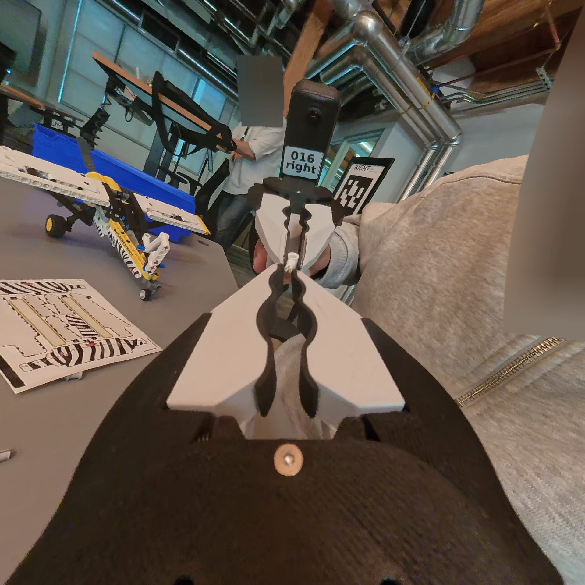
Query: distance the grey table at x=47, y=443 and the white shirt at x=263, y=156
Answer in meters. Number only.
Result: 2.20
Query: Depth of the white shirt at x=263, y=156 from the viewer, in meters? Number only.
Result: 1.99
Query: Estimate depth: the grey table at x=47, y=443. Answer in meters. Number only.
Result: 0.14
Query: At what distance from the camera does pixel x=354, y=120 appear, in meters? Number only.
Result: 3.74
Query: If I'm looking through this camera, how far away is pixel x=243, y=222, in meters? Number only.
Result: 2.61
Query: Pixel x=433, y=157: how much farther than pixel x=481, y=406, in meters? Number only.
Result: 2.74
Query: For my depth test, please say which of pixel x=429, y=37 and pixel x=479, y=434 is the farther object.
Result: pixel x=429, y=37
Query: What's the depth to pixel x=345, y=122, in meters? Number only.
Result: 3.94
